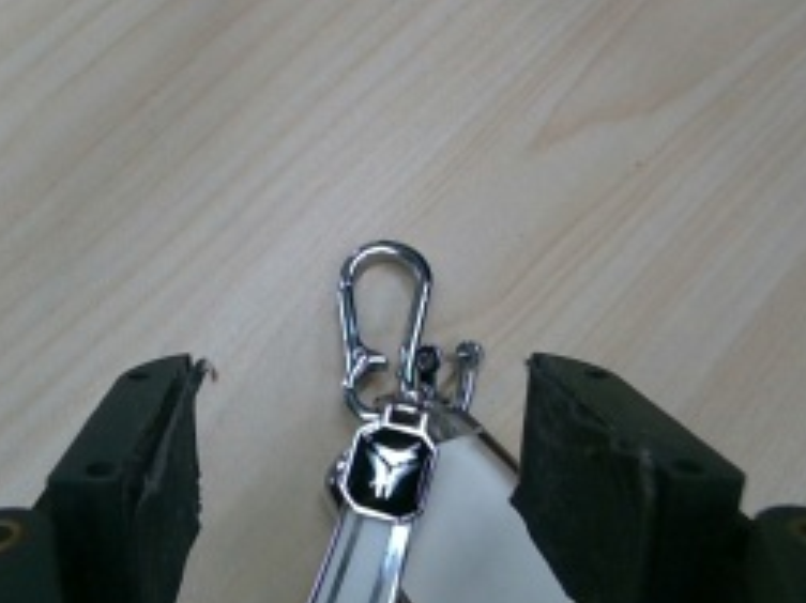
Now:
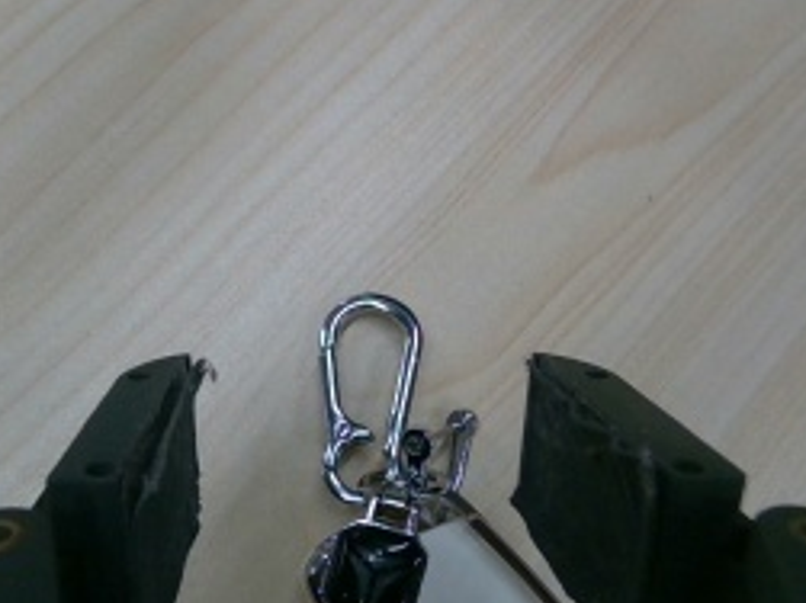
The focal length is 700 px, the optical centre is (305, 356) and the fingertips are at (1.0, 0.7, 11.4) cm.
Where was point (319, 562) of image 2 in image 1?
[337, 471]
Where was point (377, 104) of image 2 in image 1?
[390, 81]
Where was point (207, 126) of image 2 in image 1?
[237, 99]
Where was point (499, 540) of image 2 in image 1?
[505, 452]
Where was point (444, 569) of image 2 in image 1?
[454, 476]
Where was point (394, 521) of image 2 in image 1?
[407, 424]
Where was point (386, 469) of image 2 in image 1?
[400, 388]
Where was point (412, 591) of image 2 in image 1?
[424, 482]
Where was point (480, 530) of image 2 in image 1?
[487, 442]
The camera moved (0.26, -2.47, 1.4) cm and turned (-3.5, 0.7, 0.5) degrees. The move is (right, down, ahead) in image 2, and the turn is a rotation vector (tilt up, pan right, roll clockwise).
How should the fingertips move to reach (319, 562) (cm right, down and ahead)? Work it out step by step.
Match in image 1: (337, 471)
Lens distortion: small
Corrected for the turn = (337, 471) rotated by (3.5, -0.7, -0.5) degrees = (329, 427)
Shift in y = 427 - 562 = -135 px
Pixels from centre = 427 - 356 = 71 px
Depth = (focal length · move down - pixels from centre · move ahead) / shift = (700 · (-2.47) - 71 · 1.4) / (-135) = (-1729 - 99.4) / (-135) = -1828.4 / (-135) = 13.5 cm
Right of the camera = (x - centre x) · depth / focal length = (319 - 305) · 13.5 / 700 = 0.3 cm
Down from the camera = (y - centre y) · depth / focal length = (562 - 356) · 13.5 / 700 = 4.0 cm
From the fingertips = (right, down, depth) - fingertips = (0.3, 4.0, 13.5) - (1.0, 0.7, 11.4) = (-0.7, 3.3, 2.1) cm
Is that point where the fingertips would close? no
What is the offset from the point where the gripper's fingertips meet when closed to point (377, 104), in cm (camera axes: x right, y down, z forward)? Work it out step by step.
Match in image 1: (390, 81)
Lens distortion: small
Corrected for the turn = (390, 81) rotated by (3.5, -0.7, -0.5) degrees = (381, 30)
Shift in y = 30 - 104 = -74 px
Pixels from centre = 30 - 356 = -326 px
Depth = (focal length · move down - pixels from centre · move ahead) / shift = (700 · (-2.47) - (-326) · 1.4) / (-74) = (-1729 - (-456.4)) / (-74) = -1272.6 / (-74) = 17.2 cm
Right of the camera = (x - centre x) · depth / focal length = (377 - 305) · 17.2 / 700 = 1.8 cm
Down from the camera = (y - centre y) · depth / focal length = (104 - 356) · 17.2 / 700 = -6.2 cm
From the fingertips = (right, down, depth) - fingertips = (1.8, -6.2, 17.2) - (1.0, 0.7, 11.4) = (0.8, -6.9, 5.8) cm
Is that point where the fingertips would close? no
